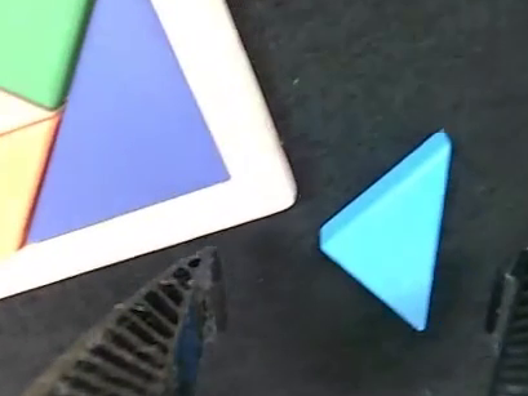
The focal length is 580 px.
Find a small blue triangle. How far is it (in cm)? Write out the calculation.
Pixel: (384, 236)
Edges: (334, 216), (439, 232)
Size in pixels = sqrt((439 - 334)^2 + (232 - 216)^2) = 106 px
Physical size: about 2.3 cm
Distance from the camera = focal length * physical size / size in pixels = 580 * 2.3 / 106 = 12.6 cm
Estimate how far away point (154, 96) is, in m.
0.115
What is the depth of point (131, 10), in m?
0.108
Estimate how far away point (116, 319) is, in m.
0.103
